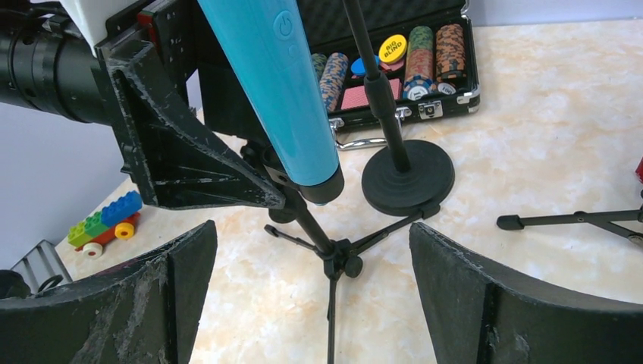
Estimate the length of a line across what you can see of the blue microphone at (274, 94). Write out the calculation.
True span ≈ 3.2 cm
Opposite edges: (253, 106), (315, 74)
Span in the image = √((315 - 253)² + (106 - 74)²) = 70 px
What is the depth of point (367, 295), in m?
0.328
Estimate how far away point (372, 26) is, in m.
0.587
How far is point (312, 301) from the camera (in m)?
0.348
